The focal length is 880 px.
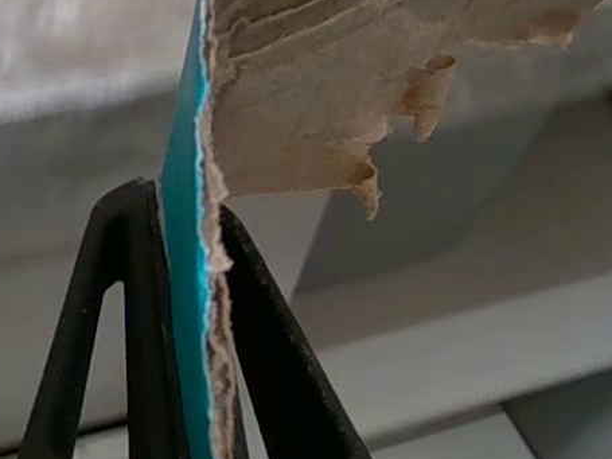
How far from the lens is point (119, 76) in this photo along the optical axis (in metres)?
0.20

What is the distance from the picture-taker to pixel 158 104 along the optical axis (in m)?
0.20

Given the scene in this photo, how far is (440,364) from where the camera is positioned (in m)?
0.67

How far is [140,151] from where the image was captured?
217 millimetres

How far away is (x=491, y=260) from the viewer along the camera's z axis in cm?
73.9

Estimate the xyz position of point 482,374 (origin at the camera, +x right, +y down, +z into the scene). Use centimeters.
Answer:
(11.7, 10.3, 66.6)

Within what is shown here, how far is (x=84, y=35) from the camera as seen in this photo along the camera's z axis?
0.20 metres

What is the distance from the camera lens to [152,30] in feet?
0.68

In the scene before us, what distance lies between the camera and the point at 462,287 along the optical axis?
717 millimetres

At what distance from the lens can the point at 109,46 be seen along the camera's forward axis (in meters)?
0.20
